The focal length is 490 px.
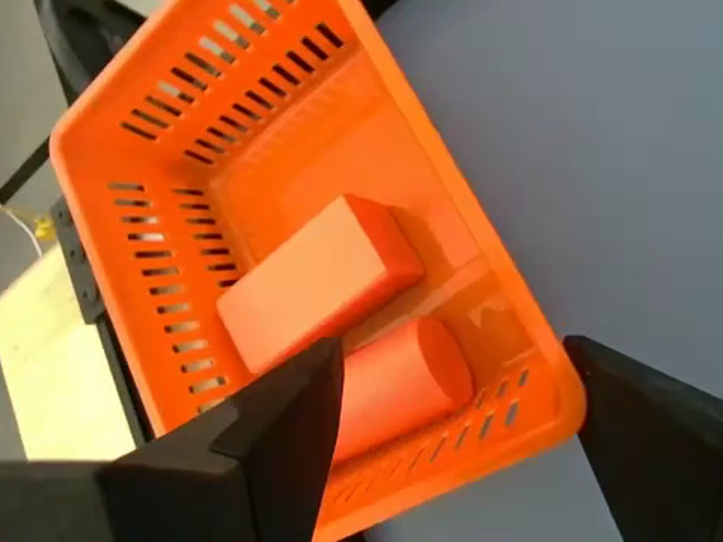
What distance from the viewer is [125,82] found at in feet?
0.55

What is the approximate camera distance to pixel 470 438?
114mm

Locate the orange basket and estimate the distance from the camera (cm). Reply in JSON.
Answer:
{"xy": [195, 166], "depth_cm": 20.5}

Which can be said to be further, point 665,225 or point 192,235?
point 192,235

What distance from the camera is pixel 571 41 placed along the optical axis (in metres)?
0.15

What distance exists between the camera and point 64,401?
0.27m

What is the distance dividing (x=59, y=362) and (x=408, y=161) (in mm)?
225

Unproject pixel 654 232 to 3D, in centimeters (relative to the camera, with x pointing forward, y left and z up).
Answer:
(13.2, -8.4, 1.1)

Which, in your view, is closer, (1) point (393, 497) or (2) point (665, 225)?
(1) point (393, 497)

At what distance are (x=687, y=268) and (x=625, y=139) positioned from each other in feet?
0.14

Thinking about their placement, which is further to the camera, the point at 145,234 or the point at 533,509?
the point at 145,234

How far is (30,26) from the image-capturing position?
185.8cm

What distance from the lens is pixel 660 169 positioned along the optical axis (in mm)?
132

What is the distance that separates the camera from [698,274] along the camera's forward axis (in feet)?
0.41

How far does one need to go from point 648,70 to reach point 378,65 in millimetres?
83

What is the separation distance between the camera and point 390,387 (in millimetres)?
142

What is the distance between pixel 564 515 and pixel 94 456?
0.746ft

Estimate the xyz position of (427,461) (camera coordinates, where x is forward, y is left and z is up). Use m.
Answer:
(0.118, -0.016, -0.047)
